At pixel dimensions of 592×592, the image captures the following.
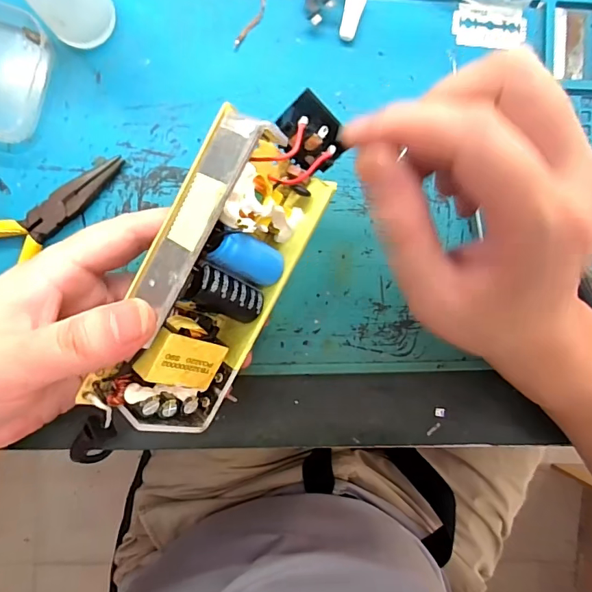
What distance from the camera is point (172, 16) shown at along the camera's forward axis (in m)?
0.254

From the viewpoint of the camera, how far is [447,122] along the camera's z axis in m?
0.138

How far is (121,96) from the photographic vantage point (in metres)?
0.250

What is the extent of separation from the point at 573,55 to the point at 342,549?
37.4 centimetres

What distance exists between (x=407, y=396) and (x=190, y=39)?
0.230 m

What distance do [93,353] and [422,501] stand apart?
1.339 feet

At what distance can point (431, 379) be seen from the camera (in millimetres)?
245

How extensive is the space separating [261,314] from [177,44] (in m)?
0.157

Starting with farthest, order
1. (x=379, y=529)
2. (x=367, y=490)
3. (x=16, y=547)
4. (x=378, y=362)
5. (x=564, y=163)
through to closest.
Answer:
(x=16, y=547) > (x=367, y=490) > (x=379, y=529) > (x=378, y=362) > (x=564, y=163)

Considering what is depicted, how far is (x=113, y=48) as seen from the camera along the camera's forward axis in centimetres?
25.1

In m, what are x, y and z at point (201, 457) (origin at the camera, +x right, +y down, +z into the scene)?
(-0.095, 0.168, 0.440)

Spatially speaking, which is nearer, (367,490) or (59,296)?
(59,296)

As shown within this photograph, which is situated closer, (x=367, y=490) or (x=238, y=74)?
(x=238, y=74)

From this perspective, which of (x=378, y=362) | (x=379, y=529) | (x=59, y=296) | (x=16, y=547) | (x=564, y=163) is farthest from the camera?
(x=16, y=547)

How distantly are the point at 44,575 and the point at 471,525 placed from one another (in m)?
1.048

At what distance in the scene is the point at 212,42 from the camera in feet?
0.832

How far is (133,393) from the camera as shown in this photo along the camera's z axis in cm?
18.2

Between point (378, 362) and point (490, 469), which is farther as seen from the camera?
point (490, 469)

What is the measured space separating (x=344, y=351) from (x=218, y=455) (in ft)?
0.844

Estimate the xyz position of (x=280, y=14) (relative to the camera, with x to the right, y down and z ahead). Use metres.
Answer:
(-0.007, -0.150, 0.252)

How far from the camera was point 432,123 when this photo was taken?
5.54 inches

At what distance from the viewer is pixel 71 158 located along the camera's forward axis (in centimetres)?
24.8

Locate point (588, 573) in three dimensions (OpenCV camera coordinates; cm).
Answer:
(67.9, 64.4, 90.2)
